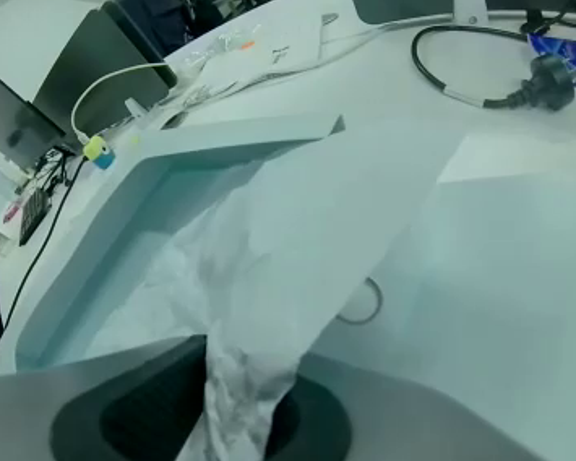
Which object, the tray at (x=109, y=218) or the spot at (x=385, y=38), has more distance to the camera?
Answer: the spot at (x=385, y=38)
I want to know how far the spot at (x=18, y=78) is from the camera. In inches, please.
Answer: approx. 51.6 in
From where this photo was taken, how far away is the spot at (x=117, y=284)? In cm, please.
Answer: approx. 20.4 cm
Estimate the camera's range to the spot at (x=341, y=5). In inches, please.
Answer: approx. 16.0 in
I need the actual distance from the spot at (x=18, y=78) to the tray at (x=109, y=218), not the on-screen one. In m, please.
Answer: approx. 3.338 m
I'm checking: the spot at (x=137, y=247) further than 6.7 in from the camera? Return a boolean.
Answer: true
